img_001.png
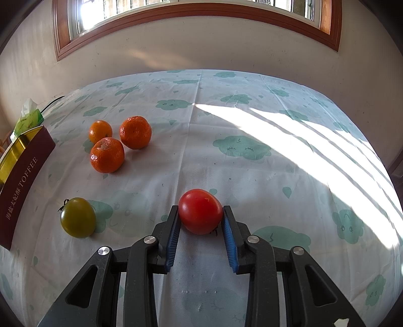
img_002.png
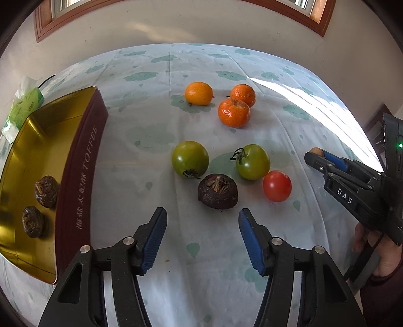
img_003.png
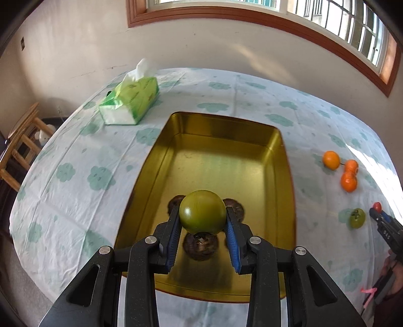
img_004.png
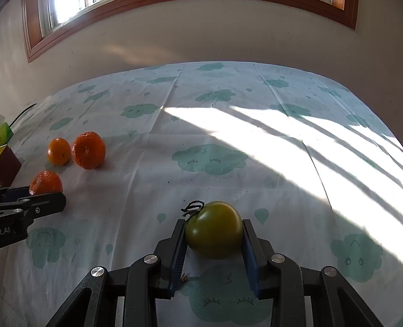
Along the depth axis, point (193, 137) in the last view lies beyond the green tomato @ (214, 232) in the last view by 10.6 cm.
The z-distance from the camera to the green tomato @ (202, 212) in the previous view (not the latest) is 9.8 cm.
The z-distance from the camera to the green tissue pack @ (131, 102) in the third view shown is 25.9 cm.
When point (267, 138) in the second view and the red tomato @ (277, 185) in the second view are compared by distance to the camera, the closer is the red tomato @ (277, 185) in the second view.
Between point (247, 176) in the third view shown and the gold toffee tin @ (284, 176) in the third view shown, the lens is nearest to the gold toffee tin @ (284, 176) in the third view shown.
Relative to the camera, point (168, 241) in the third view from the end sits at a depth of 12.3 cm.
